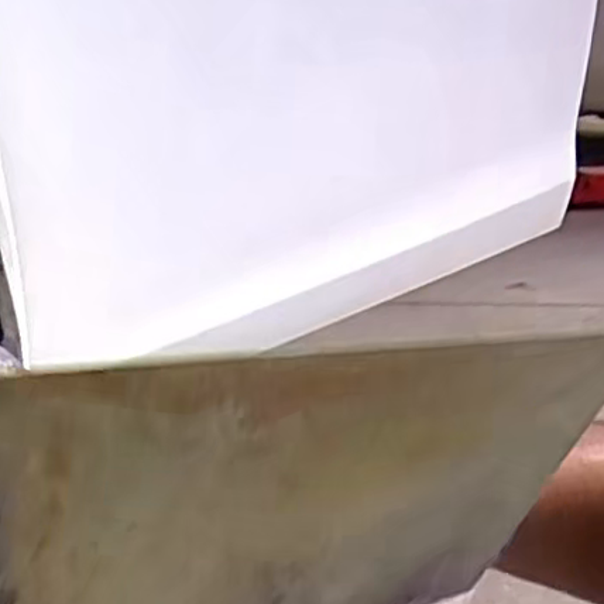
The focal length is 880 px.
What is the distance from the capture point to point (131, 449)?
0.423 feet

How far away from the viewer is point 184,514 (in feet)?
0.46

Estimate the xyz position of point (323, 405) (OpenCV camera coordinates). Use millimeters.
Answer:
(4, 18, 148)

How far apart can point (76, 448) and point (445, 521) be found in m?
0.09

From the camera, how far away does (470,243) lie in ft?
4.29

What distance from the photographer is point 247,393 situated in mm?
138

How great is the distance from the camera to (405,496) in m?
0.17

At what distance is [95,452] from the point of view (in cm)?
12.6

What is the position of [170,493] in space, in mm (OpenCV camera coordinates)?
(-20, 30, 137)

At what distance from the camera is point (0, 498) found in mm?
122

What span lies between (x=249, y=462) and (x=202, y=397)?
17mm

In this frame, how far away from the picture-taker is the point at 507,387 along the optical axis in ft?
0.58

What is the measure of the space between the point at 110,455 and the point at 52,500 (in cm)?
1.0

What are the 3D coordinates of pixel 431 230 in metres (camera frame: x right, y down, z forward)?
(0.178, -0.094, 1.210)

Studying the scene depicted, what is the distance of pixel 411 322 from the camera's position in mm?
1932
